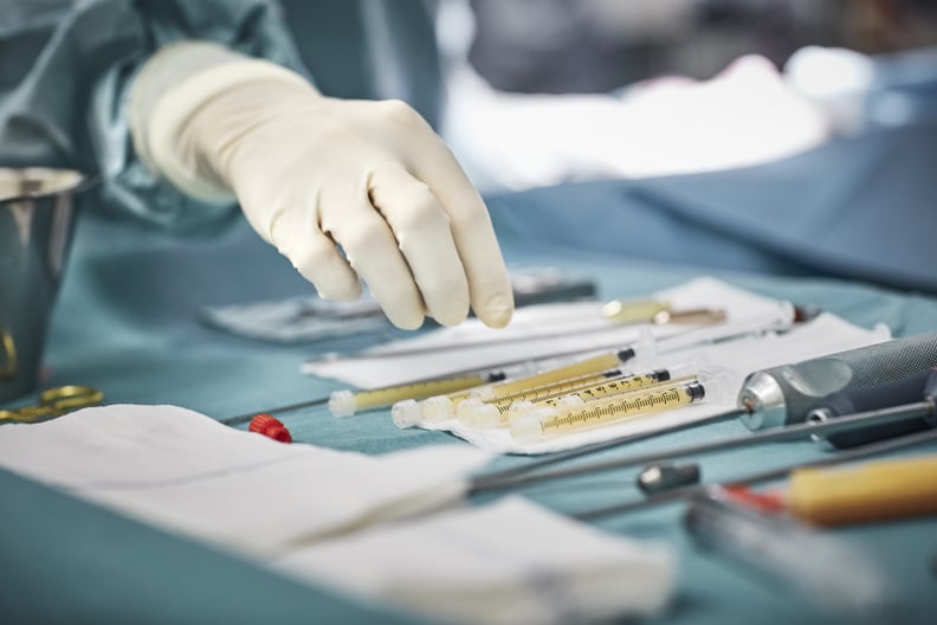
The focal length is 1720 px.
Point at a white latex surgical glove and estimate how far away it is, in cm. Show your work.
Position in the image: (327, 185)
Opposite edges: (142, 71), (511, 295)
Apparent size = sqrt((511 - 142)**2 + (295 - 71)**2) = 432 px
Actual size ~ 18.1 cm
Distance = focal length * actual size / apparent size = 1720 * 18.1 / 432 = 72.1 cm
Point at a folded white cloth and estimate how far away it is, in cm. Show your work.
Position in the image: (496, 568)
Opposite edges: (283, 558), (673, 575)
Apparent size = sqrt((673 - 283)**2 + (575 - 558)**2) = 390 px
Actual size ~ 11.0 cm
Distance = focal length * actual size / apparent size = 1720 * 11.0 / 390 = 48.5 cm
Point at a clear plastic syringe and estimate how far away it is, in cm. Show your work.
Position in the image: (502, 388)
Opposite edges: (393, 417), (632, 353)
Apparent size = sqrt((632 - 393)**2 + (417 - 353)**2) = 247 px
Actual size ~ 9.5 cm
Distance = focal length * actual size / apparent size = 1720 * 9.5 / 247 = 66.2 cm
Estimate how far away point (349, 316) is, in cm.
86.3
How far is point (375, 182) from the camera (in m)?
0.70
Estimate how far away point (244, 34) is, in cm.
92.7
